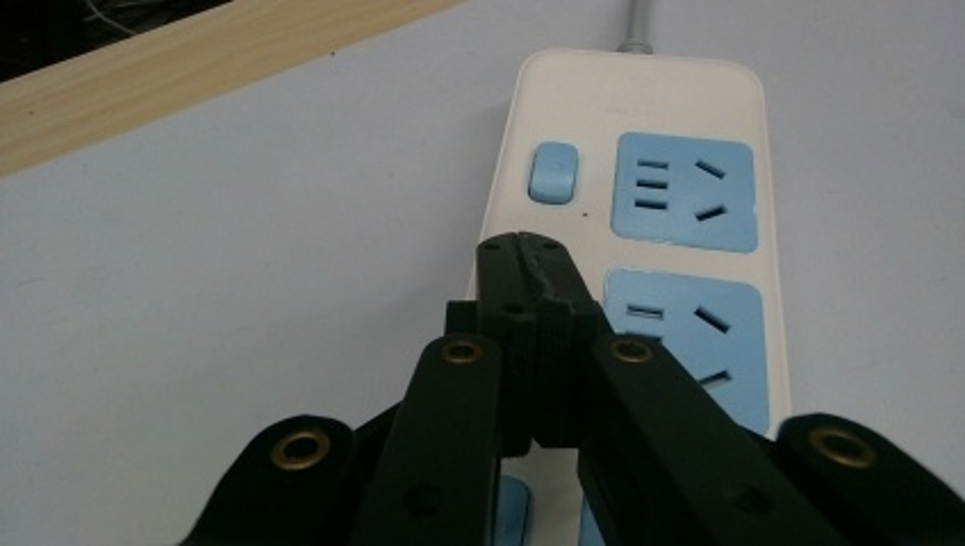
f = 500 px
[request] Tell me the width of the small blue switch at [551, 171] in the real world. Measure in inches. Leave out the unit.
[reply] 0.4
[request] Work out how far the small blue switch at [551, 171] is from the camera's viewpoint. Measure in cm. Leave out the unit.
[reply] 12.9
